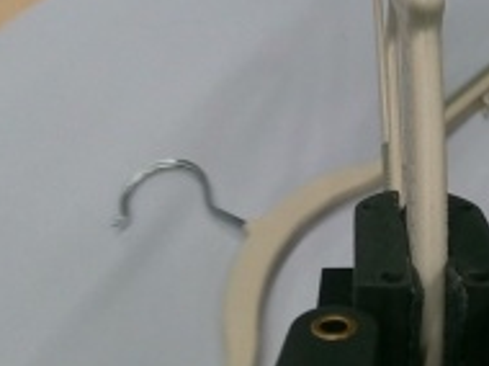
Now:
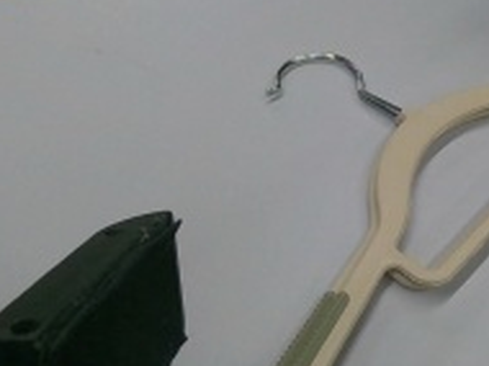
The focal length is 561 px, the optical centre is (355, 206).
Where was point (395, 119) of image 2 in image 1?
[242, 230]
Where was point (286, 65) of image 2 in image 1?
[130, 190]
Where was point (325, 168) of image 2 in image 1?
[177, 303]
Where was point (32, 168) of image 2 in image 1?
out of view
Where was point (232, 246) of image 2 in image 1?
out of view
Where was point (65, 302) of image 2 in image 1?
on the gripper
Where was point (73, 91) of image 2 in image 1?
out of view
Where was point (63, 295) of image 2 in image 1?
on the gripper
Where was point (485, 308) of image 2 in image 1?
out of view
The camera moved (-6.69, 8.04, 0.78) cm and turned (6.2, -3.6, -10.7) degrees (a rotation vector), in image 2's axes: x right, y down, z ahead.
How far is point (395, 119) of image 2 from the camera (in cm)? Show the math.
Match in image 1: (242, 230)
Lens distortion: small
With the camera's turn undone = (242, 230) rotated by (-6.2, 3.6, 10.7) degrees = (269, 272)
Disparity in y = 272 - 119 = 153 px
Pixels from centre = 272 - 206 = 66 px
Depth = (focal length * move down - pixels from centre * move ahead) / disparity = (561 * 8.04 - 66 * 0.78) / 153 = (4510.44 - 51.48) / 153 = 4458.96 / 153 = 29.1 cm
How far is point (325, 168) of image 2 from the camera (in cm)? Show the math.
Match in image 1: (177, 303)
Lens distortion: small
With the camera's turn undone = (177, 303) rotated by (-6.2, 3.6, 10.7) degrees = (191, 332)
Disparity in y = 332 - 168 = 164 px
Pixels from centre = 332 - 206 = 126 px
Depth = (focal length * move down - pixels from centre * move ahead) / disparity = (561 * 8.04 - 126 * 0.78) / 164 = (4510.44 - 98.28) / 164 = 4412.16 / 164 = 26.9 cm
